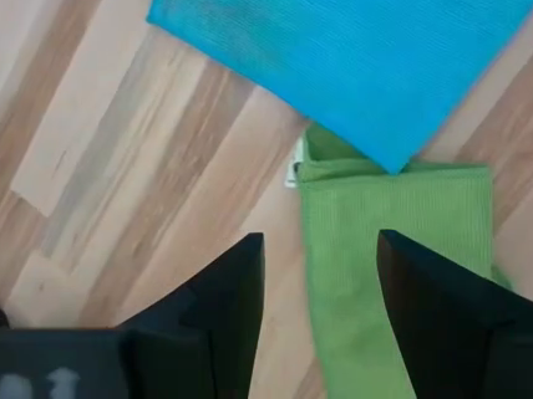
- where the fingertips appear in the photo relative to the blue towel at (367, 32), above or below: Below
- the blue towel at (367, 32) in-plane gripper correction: Right by 1.6 inches, up by 2.2 inches
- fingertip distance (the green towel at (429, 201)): 5.9 inches
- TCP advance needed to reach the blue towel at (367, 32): 6.4 inches
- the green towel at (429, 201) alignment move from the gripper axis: Right by 3.0 inches, down by 1.5 inches
